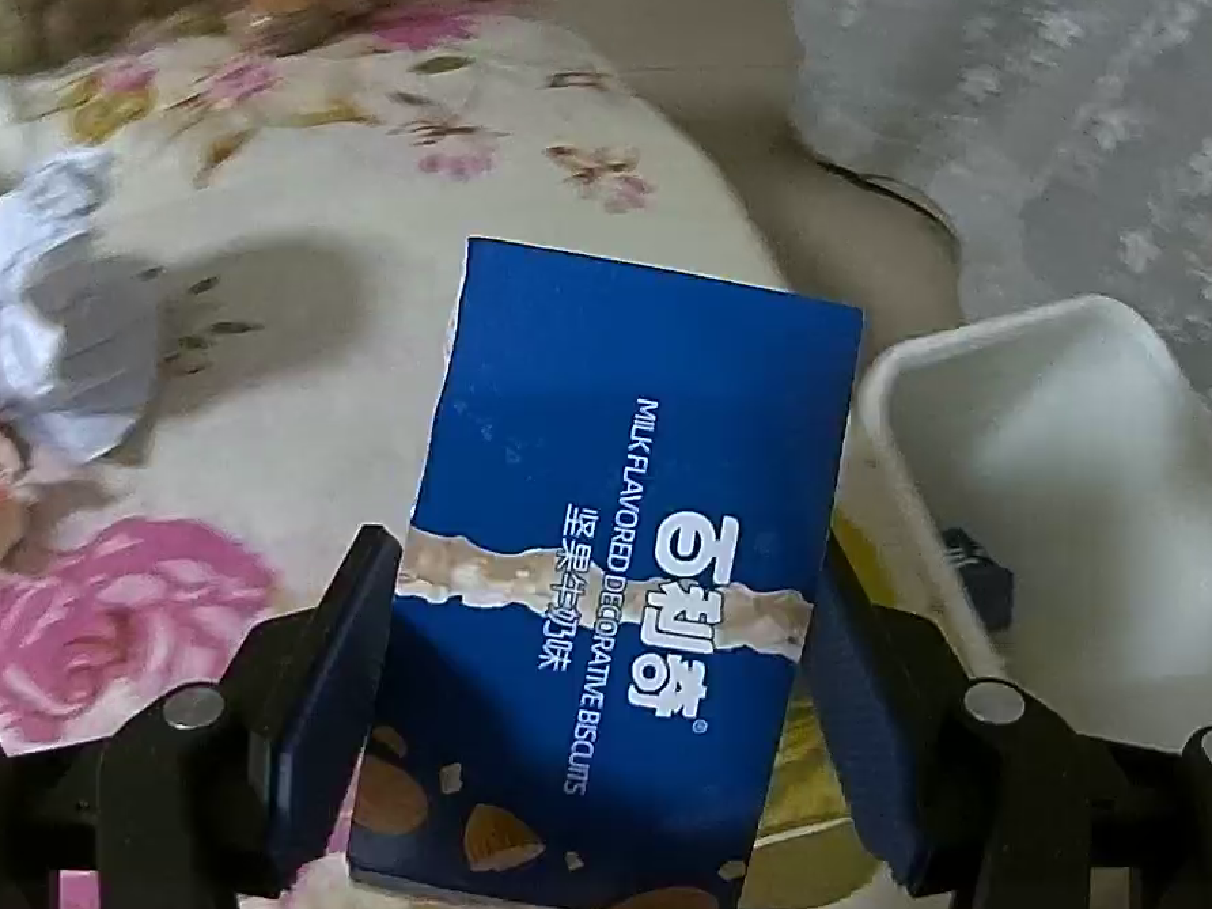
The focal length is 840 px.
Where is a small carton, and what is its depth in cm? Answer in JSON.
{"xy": [622, 507], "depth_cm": 10.4}
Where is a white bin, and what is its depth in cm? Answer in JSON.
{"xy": [1053, 434], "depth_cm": 45.4}
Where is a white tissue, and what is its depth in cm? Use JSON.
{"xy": [64, 372], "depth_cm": 21.0}
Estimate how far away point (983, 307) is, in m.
0.657
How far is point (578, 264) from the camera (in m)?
0.111
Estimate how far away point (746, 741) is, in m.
0.096
